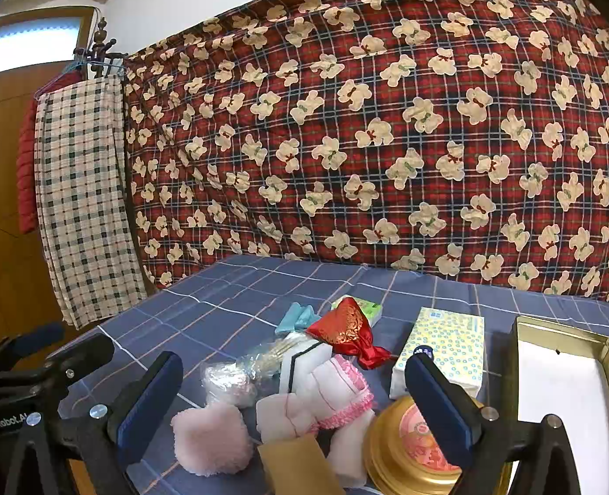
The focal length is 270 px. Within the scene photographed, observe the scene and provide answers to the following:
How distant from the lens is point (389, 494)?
4.70 inches

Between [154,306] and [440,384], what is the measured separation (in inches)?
20.85

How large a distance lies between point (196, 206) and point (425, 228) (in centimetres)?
66.5

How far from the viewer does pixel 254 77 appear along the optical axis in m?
0.567

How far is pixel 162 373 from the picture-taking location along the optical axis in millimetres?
81

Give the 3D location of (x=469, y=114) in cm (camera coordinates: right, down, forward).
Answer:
(30.4, -25.4, 38.7)

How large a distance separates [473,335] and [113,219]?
42.93 inches

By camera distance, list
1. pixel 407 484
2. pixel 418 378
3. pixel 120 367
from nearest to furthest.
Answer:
pixel 418 378 → pixel 407 484 → pixel 120 367

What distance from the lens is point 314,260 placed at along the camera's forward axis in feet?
2.182

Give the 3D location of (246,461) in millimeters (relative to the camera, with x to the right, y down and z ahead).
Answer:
(-47, 175, 167)

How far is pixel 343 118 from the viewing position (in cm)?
49.6

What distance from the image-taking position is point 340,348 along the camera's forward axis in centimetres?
31.8

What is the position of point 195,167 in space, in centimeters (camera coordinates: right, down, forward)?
(-31.2, -24.0, 71.8)

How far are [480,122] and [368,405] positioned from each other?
498mm

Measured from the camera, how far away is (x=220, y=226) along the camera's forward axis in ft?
2.558

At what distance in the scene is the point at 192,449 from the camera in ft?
0.533

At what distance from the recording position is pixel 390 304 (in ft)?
1.442

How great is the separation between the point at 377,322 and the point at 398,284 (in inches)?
5.74

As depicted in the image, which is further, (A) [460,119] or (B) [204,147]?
(B) [204,147]

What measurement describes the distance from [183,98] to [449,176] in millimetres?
723

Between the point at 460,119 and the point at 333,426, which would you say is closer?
the point at 333,426

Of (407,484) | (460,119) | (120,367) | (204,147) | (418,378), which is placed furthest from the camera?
(204,147)

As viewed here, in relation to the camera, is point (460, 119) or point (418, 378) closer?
point (418, 378)
